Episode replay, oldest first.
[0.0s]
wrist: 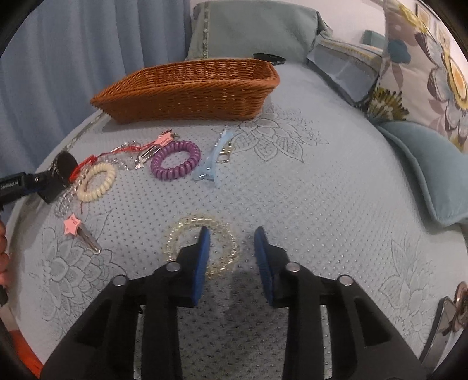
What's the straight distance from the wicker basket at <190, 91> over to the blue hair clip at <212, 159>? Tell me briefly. I'd say 3.5 inches.
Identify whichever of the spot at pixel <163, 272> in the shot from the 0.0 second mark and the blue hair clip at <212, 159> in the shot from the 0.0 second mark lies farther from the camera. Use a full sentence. The blue hair clip at <212, 159> in the shot from the 0.0 second mark is the farther one.
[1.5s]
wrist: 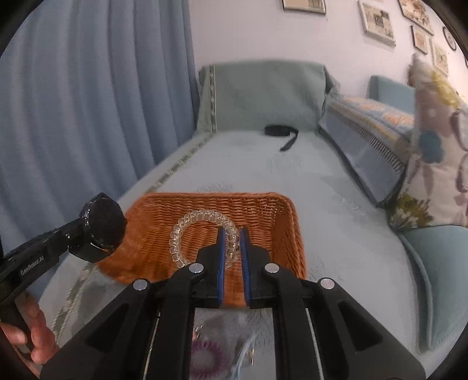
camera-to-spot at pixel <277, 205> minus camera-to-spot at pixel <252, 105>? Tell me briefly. Approximately -26.5 inches.
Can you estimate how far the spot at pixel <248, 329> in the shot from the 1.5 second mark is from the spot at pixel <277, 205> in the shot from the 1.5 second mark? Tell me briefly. Roughly 7.8 inches.
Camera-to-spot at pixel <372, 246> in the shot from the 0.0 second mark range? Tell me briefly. 4.5 inches or so.
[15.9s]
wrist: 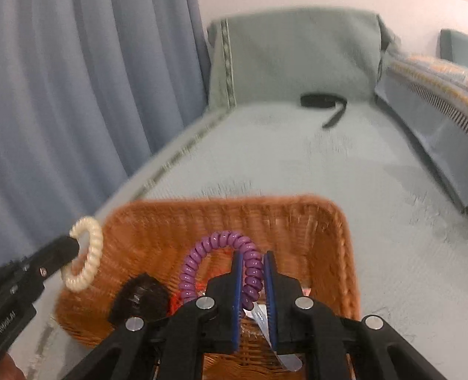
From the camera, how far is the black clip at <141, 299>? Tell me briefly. Estimated at 6.8 inches.
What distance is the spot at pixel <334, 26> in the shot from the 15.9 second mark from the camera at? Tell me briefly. Maybe 27.7 inches.
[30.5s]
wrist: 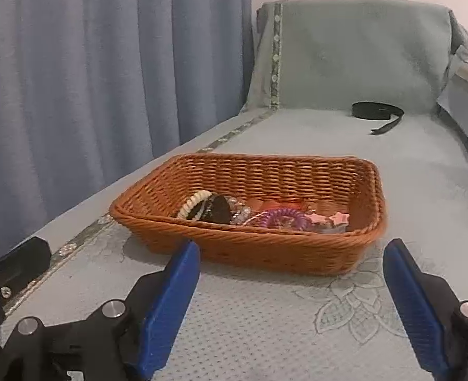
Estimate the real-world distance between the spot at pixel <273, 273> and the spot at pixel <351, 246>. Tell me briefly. 3.7 inches
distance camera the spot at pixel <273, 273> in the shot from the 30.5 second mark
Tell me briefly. Its depth is about 12.4 inches.
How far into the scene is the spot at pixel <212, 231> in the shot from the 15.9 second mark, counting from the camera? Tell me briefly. Roughly 10.3 inches.
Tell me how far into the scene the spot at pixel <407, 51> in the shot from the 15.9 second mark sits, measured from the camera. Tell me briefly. Looks like 28.5 inches.
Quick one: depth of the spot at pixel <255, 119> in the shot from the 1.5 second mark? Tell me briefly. The depth is 39.0 inches.
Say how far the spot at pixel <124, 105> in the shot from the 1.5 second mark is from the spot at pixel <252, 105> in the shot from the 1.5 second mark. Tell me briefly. Straight line: 27.5 inches.
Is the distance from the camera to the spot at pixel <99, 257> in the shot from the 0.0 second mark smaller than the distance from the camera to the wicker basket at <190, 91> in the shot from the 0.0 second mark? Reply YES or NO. YES
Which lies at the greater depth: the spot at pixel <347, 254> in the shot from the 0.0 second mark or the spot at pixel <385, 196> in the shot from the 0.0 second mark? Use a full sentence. It would be the spot at pixel <385, 196> in the shot from the 0.0 second mark.
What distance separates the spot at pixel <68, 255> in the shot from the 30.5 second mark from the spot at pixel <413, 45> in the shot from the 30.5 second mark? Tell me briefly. Straight line: 47.6 inches.
